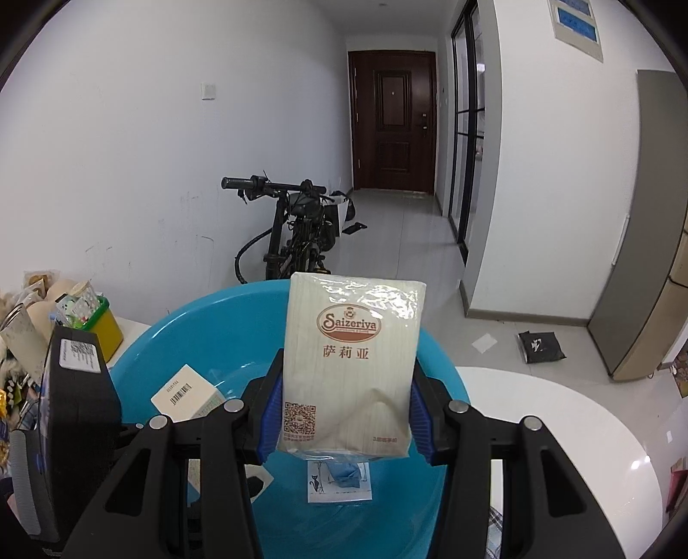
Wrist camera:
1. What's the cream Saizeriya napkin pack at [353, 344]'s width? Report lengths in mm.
49 millimeters
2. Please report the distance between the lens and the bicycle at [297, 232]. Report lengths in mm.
1370 millimeters
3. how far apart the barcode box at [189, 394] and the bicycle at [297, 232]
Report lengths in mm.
1235 millimeters
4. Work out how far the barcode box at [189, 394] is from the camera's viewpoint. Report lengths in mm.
201 millimeters
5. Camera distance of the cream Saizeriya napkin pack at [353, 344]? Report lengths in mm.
96 millimeters
